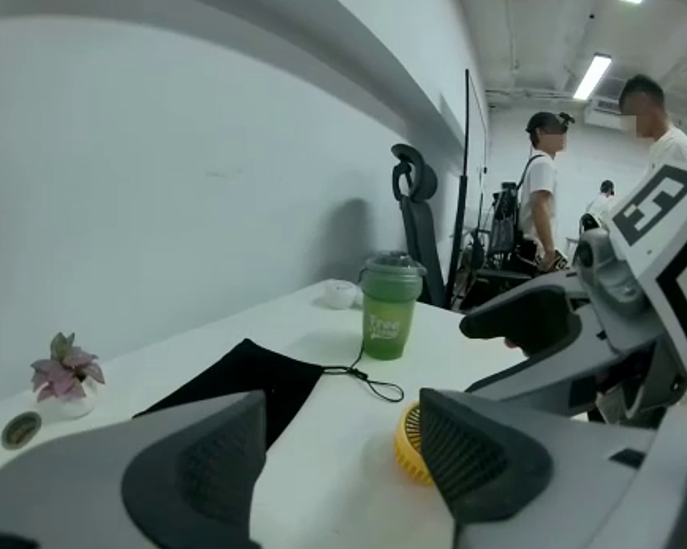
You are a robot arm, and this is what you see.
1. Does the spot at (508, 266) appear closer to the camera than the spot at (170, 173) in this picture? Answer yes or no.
No.
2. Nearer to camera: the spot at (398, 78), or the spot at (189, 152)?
The spot at (189, 152).
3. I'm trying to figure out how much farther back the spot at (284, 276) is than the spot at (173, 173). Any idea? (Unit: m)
0.286 metres.
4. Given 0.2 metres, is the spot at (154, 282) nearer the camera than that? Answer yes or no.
No.
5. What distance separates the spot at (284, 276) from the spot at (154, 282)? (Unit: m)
0.333 metres.
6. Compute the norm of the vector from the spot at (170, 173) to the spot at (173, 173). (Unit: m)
0.006 metres.
